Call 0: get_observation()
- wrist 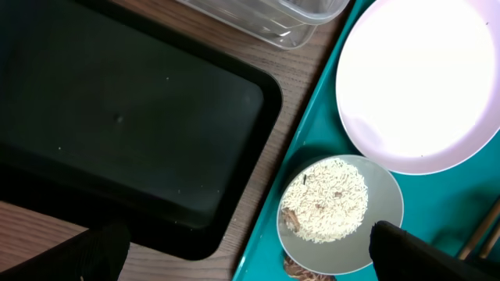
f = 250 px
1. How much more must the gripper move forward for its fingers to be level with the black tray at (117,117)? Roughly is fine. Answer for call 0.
It's 16 cm.
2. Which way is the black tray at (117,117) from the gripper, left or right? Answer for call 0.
Left, no doubt.
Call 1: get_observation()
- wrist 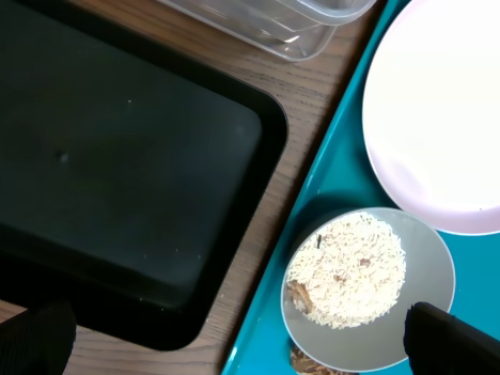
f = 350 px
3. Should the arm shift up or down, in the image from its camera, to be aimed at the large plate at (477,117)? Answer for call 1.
Should be up.
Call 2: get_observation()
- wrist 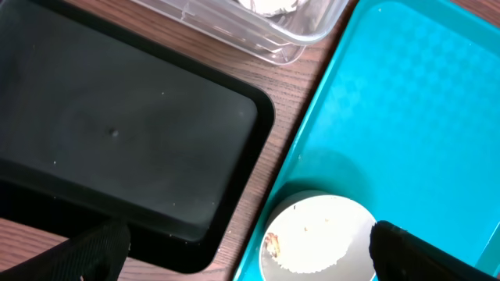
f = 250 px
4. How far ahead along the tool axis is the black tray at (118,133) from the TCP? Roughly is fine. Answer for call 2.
Around 15 cm to go.
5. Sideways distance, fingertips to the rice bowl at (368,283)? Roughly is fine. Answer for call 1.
About 10 cm to the right, I think.
